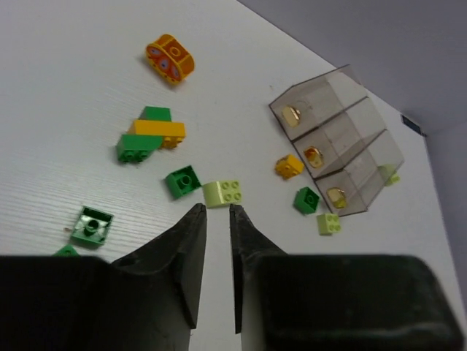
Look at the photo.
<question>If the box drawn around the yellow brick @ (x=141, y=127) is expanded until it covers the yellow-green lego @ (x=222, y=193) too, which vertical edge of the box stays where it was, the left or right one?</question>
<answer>Left</answer>
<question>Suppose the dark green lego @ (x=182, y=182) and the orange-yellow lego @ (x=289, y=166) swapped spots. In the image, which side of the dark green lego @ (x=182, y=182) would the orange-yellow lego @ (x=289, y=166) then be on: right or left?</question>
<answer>Left</answer>
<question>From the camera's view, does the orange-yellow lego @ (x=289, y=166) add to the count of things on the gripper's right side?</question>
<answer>Yes</answer>
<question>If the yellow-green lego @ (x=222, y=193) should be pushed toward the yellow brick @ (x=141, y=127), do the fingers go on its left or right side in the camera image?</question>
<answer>Right</answer>
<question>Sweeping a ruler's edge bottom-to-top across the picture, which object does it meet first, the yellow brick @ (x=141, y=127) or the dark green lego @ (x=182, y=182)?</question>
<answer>The dark green lego</answer>
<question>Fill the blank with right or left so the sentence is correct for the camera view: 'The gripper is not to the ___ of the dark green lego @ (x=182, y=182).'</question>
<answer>Left</answer>
